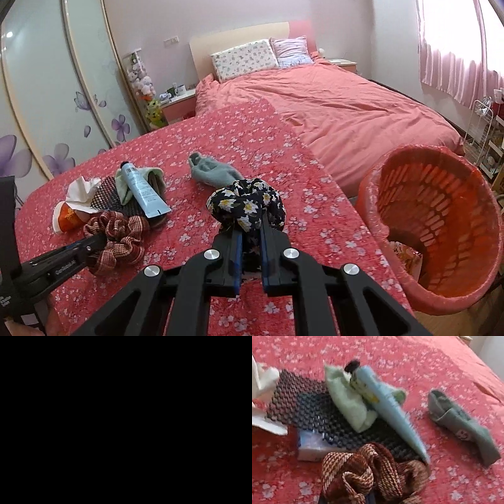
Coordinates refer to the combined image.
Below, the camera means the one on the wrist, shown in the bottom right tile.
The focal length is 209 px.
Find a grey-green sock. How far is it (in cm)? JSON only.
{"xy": [460, 425], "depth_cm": 20.5}
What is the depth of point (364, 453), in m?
0.13
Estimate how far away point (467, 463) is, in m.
0.21
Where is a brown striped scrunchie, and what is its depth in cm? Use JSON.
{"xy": [369, 475], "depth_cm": 11.5}
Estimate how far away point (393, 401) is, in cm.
16.7
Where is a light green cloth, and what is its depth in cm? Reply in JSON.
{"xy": [348, 398], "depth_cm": 17.5}
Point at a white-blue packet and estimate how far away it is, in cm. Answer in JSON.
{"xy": [311, 447], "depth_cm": 15.7}
